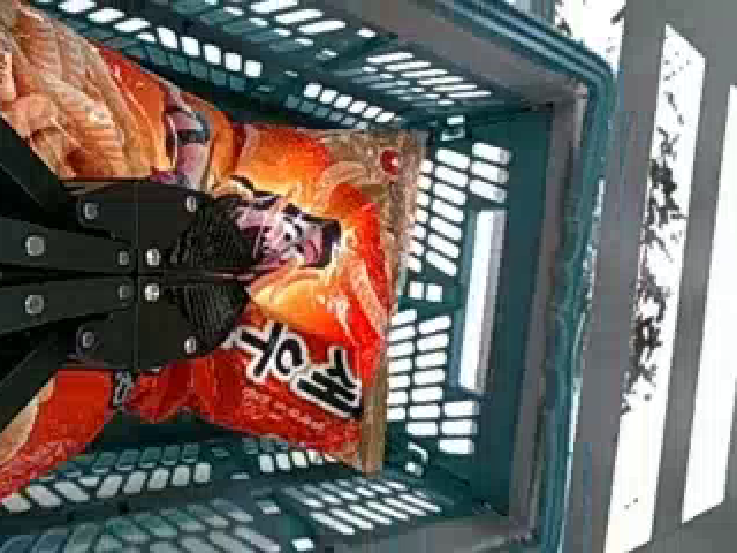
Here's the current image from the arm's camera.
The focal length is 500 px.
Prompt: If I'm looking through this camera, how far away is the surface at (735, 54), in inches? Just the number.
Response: 93.5

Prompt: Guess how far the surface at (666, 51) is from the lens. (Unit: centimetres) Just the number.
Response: 198.3

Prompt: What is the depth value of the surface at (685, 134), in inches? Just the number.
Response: 83.8

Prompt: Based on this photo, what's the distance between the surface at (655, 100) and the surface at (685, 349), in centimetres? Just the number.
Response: 117.1

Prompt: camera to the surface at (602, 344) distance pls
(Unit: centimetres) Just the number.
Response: 186.0

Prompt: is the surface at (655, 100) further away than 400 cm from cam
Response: No

